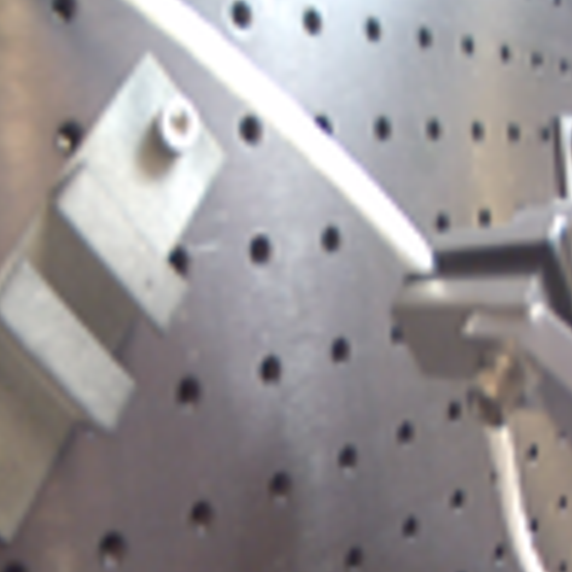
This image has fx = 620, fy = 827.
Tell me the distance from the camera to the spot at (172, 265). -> about 6 inches
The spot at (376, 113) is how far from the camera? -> about 7 inches
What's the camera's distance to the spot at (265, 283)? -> about 6 inches
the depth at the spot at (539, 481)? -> about 9 inches
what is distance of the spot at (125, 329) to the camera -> about 5 inches
